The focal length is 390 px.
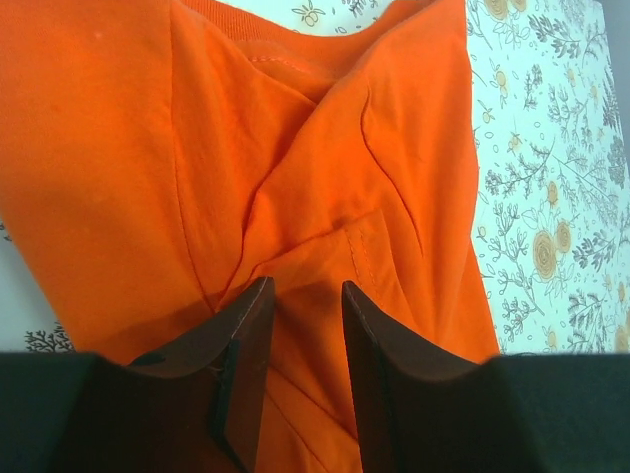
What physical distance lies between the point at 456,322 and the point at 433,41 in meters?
0.146

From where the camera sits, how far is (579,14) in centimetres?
39.8

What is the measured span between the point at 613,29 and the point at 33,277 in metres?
0.621

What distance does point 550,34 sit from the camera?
351 millimetres

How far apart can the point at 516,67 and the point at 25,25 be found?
0.318 meters

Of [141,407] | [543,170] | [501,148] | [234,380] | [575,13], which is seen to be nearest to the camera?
[141,407]

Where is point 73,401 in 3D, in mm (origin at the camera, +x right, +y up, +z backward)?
(-20, -13, -31)

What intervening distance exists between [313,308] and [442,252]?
3.31 inches

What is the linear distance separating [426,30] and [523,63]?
169 millimetres

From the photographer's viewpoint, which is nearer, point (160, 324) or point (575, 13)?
point (160, 324)

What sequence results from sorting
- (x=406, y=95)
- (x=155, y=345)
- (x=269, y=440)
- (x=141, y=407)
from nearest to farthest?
1. (x=141, y=407)
2. (x=155, y=345)
3. (x=269, y=440)
4. (x=406, y=95)

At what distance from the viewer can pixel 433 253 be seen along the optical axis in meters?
0.198

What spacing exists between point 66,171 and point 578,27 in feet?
1.572

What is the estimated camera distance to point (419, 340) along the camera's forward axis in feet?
0.288

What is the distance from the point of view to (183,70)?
0.419 ft

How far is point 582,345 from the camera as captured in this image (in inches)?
13.32

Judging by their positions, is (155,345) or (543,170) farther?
(543,170)

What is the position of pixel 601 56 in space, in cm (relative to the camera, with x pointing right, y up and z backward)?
(31.1, 19.5, -42.8)

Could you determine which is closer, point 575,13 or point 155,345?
point 155,345

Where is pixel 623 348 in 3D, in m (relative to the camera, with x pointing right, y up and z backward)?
(0.313, -0.113, -0.397)

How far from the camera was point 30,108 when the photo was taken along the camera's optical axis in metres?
0.105

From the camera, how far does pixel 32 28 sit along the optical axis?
10.6 centimetres

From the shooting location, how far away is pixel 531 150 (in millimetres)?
309
